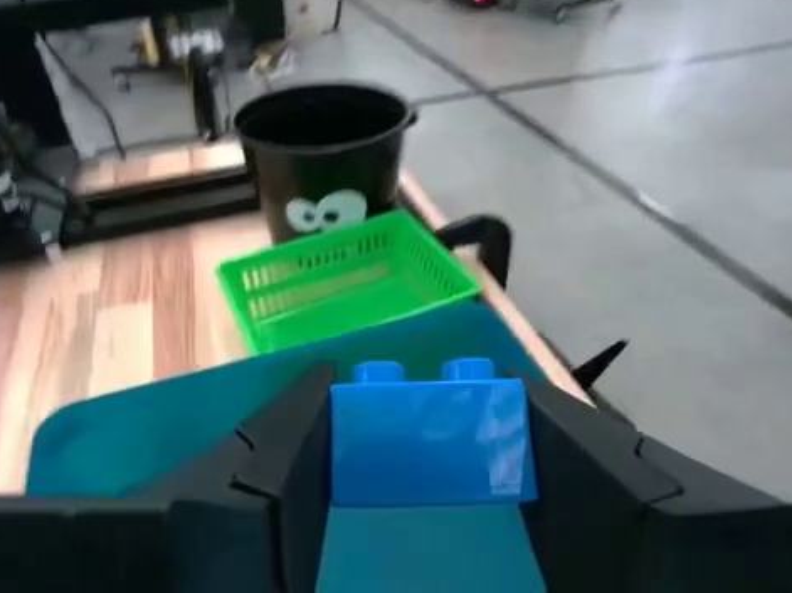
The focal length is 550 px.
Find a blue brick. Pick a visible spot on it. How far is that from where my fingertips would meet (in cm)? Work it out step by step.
Where the fingertips would meet: pixel (422, 387), depth: about 10.9 cm
Blue brick: pixel (429, 435), depth: about 8.7 cm
Forward = object depth - fingertip depth = 8.7 - 10.9 = -2.2 cm
Right of the fingertips: about -0.1 cm
Down from the fingertips: about 0.4 cm
Straight-line distance = sqrt(forward^2 + right^2 + down^2) = sqrt((-2.2)^2 + (-0.1)^2 + 0.4^2) = 2.2 cm
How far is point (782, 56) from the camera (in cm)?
336.7
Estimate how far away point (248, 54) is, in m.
3.447
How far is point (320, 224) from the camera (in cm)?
43.4
